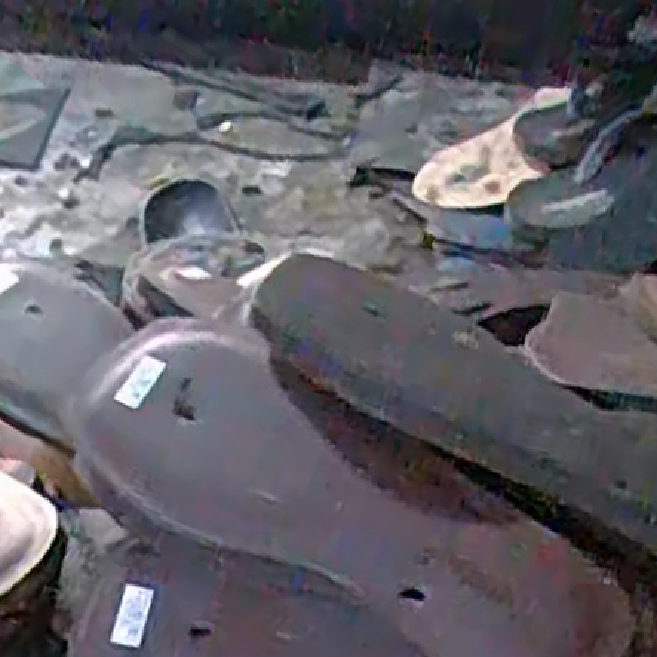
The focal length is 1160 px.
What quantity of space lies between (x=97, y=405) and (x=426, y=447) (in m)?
0.139

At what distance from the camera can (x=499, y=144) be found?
102.9cm

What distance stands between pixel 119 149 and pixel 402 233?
11.59 inches

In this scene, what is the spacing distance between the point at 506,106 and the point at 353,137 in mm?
151

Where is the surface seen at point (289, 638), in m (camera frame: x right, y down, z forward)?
(-0.016, 0.129, 0.482)

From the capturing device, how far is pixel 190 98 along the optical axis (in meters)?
1.089

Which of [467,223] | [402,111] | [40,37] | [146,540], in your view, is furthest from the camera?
[40,37]

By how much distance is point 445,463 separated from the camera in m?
0.459

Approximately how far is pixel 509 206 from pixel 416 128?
0.480 ft

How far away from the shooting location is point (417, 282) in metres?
0.840

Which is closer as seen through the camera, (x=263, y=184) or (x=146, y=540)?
(x=146, y=540)

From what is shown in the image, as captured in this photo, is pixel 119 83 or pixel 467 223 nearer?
pixel 467 223

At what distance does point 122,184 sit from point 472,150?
30.3cm

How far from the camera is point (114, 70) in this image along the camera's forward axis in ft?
3.769

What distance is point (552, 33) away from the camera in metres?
1.103

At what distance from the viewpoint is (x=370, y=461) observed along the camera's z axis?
18.16 inches

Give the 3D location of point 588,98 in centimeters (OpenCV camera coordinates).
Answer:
(24.9, -22.0, 111.3)

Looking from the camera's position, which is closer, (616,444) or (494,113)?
(616,444)

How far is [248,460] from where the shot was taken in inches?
18.63

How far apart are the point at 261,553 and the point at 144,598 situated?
0.053m

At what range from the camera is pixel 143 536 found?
19.07 inches

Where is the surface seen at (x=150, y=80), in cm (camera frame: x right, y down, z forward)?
(-16.2, -22.7, 111.6)

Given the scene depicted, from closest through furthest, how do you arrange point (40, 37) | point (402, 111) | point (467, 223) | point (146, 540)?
point (146, 540) → point (467, 223) → point (402, 111) → point (40, 37)
